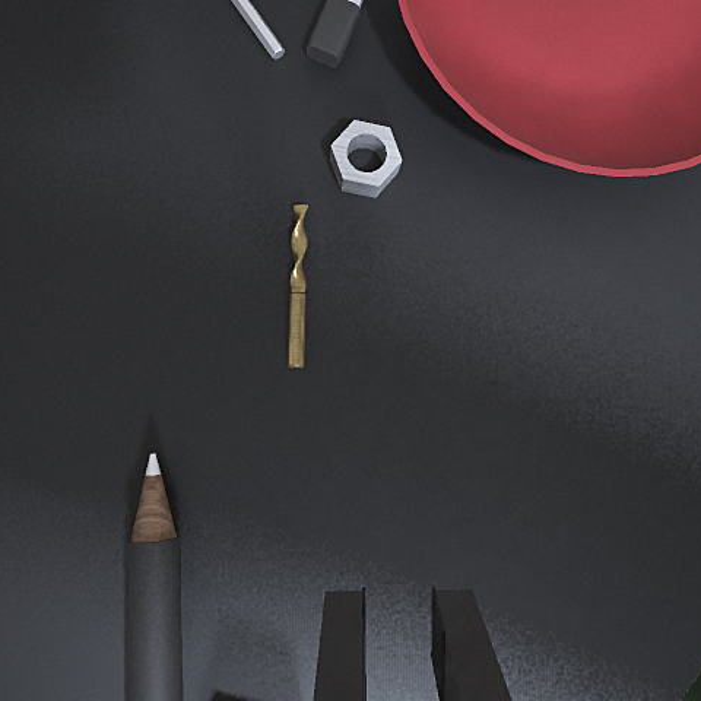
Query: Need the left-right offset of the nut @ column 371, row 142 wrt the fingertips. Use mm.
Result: 5 mm to the left
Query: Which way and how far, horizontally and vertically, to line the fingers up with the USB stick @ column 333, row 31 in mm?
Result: 21 mm to the left, 196 mm up
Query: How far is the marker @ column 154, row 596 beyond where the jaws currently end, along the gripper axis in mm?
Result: Around 51 mm
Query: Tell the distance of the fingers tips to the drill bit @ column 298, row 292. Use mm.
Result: Around 132 mm
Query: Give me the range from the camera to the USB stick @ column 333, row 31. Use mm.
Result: Around 262 mm
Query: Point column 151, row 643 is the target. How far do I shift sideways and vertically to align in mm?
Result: 84 mm to the left, 35 mm down
